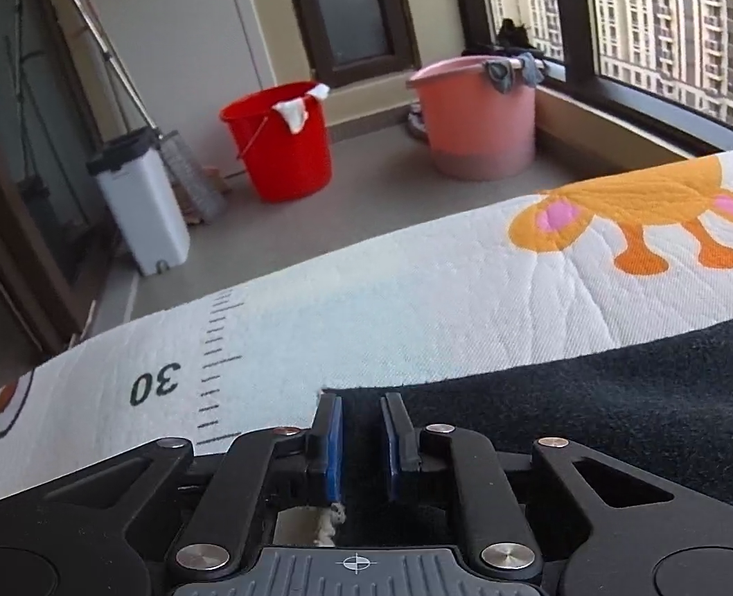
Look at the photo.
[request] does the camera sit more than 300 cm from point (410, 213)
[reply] no
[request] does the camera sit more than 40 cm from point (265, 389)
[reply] no
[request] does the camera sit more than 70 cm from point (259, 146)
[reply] yes
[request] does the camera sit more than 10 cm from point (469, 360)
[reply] yes
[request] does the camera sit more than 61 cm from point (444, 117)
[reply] yes
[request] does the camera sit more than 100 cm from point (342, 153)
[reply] yes
